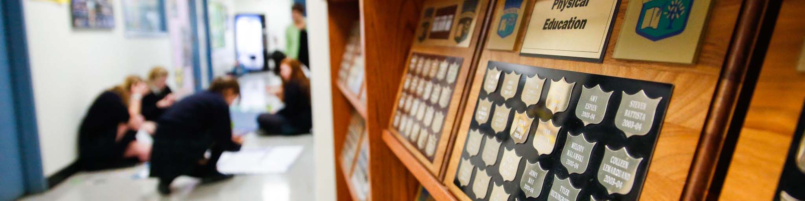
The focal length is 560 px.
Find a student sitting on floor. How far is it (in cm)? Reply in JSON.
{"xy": [195, 135], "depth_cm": 376.5}
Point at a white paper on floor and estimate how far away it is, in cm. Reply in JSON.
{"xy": [259, 160], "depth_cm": 434.9}
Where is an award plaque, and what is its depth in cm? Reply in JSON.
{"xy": [430, 105], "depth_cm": 125.9}
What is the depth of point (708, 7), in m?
0.77
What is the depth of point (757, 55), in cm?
73.6
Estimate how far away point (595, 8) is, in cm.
88.6
